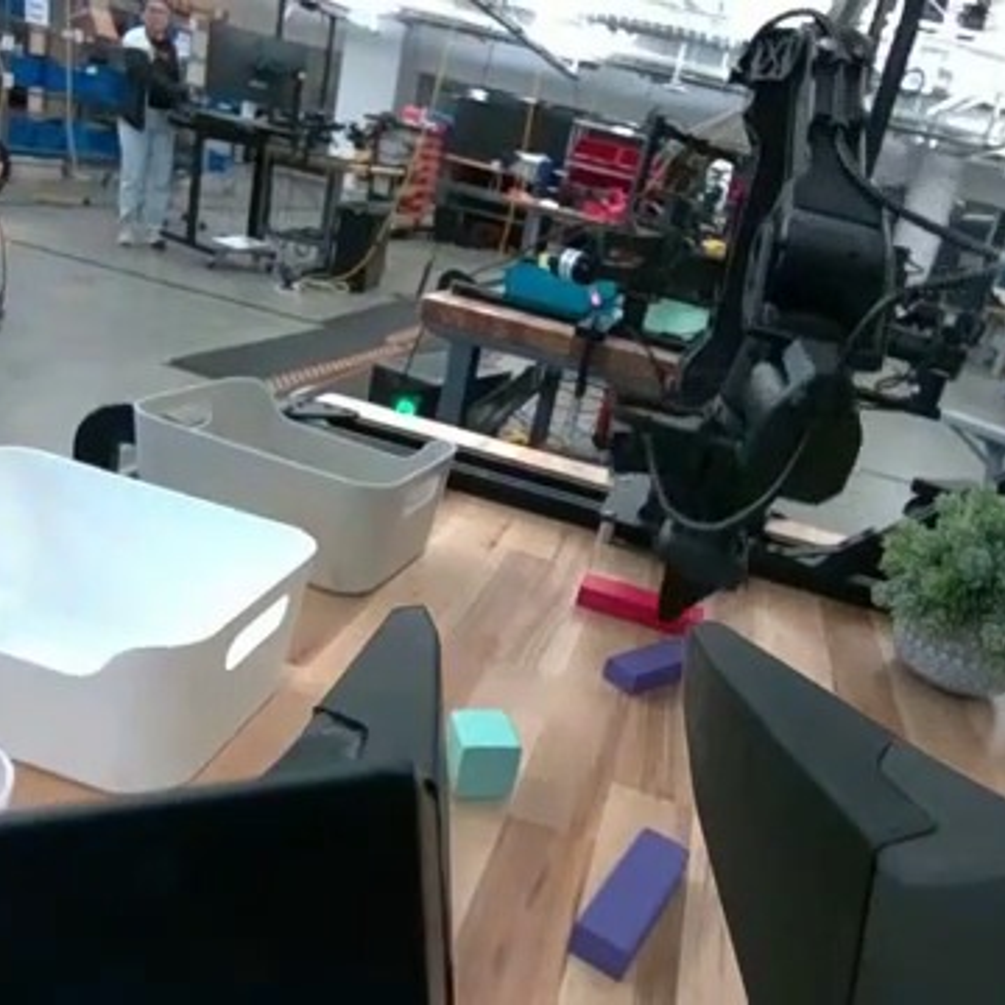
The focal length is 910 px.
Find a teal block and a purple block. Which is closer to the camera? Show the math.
Teal block: pixel (481, 735), depth ≈ 43.0 cm
Purple block: pixel (612, 931), depth ≈ 35.7 cm
Compare the depths: 35.7 < 43.0
Answer: purple block
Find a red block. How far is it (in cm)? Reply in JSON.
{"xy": [612, 598], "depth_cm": 65.3}
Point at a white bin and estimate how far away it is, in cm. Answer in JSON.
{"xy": [54, 604], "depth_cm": 49.7}
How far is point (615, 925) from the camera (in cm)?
36.1
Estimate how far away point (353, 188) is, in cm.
493.9
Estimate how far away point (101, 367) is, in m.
3.640
